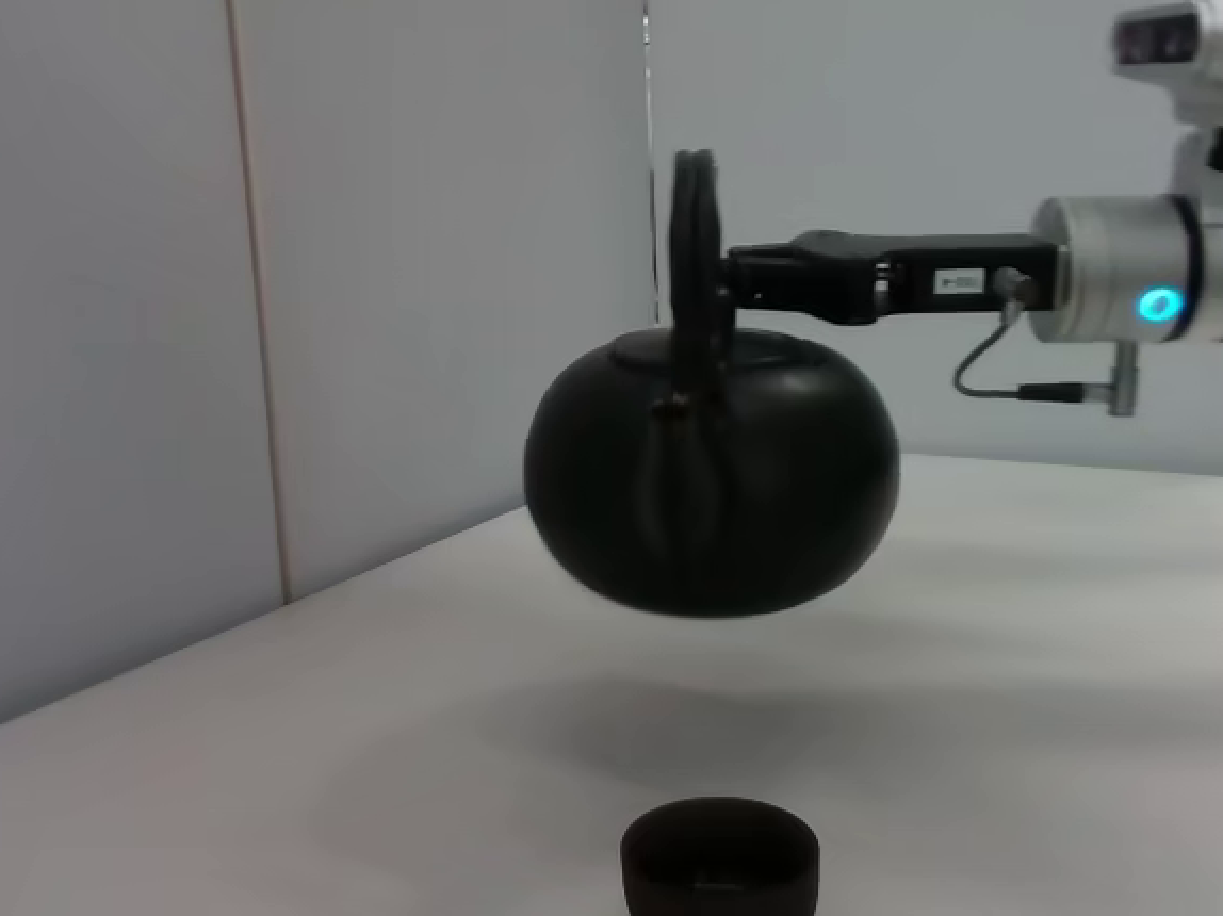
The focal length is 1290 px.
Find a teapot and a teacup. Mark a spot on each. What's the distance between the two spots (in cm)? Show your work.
Teapot: pixel (712, 469), depth ~ 39.2 cm
Teacup: pixel (716, 863), depth ~ 35.2 cm
Offset across the image ~ 10.4 cm
Depth offset = 39.2 - 35.2 = 4.0 cm
Total distance = sqrt(offset across the image**2 + depth offset**2) = sqrt(10.4**2 + 4.0**2) = 11.1 cm
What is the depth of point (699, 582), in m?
0.40
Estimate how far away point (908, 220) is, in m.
0.86
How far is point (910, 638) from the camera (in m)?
0.55
